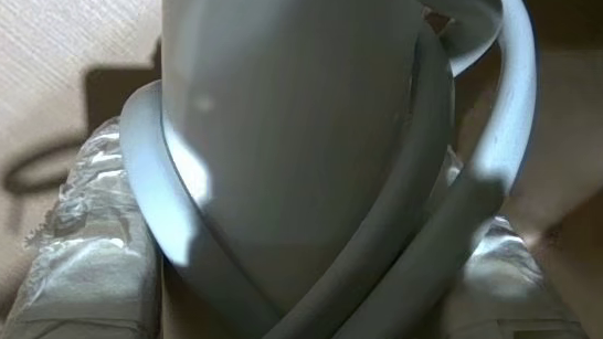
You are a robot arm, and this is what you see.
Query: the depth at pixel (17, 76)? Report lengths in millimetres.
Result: 218 millimetres.
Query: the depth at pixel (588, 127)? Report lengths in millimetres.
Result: 251 millimetres.
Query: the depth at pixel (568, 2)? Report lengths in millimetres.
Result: 230 millimetres.
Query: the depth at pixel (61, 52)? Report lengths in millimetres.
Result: 217 millimetres.
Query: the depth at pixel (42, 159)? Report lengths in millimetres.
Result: 231 millimetres.
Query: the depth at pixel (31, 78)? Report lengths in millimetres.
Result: 219 millimetres.
